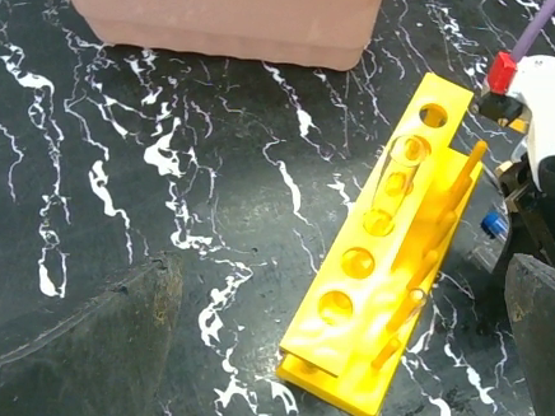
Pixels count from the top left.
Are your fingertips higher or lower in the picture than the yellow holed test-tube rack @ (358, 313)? Higher
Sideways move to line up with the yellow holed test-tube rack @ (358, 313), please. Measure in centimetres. Right: 0.7 centimetres
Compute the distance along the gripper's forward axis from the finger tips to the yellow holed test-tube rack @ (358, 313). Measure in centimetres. Around 7.5 centimetres
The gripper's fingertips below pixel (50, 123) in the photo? Yes
